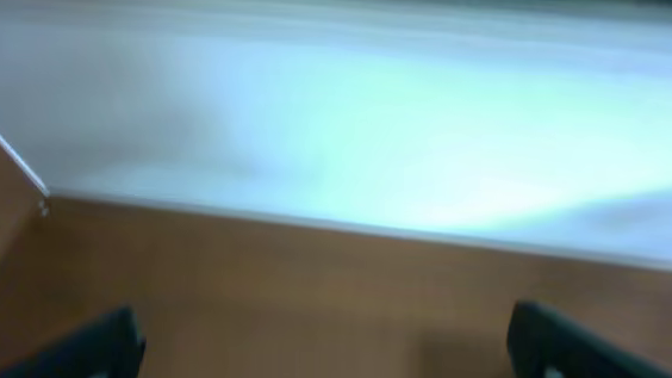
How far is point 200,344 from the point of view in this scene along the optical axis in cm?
55.0

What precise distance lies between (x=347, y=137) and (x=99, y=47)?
32.0 centimetres

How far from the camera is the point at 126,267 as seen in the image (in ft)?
2.01

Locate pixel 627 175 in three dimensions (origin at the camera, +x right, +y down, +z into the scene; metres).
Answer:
(0.384, -0.017, 0.512)

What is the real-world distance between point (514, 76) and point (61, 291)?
0.69 metres

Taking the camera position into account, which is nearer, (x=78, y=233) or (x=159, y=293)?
(x=159, y=293)

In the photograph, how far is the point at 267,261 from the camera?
2.065 feet

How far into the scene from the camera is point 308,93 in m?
0.47

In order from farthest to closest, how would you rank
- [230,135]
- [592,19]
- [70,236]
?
[70,236] → [230,135] → [592,19]

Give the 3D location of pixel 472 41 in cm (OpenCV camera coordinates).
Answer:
(13.5, -14.7, 38.4)

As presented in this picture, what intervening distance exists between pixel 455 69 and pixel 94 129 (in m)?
0.51

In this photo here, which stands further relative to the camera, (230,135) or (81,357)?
(230,135)

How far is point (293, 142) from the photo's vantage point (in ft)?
1.76

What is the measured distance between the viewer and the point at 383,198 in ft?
2.02

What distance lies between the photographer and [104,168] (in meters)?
0.64

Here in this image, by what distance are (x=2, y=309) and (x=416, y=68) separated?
26.75 inches

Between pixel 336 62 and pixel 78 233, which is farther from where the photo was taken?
pixel 78 233

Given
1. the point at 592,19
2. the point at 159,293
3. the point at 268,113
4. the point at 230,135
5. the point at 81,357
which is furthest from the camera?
the point at 159,293

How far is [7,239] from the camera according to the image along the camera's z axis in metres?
0.63

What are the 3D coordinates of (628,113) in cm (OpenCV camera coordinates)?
(32.6, -8.4, 43.2)

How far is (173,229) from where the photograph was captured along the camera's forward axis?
2.158ft

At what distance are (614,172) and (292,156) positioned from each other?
43.2 cm

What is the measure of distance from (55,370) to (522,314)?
0.10 m
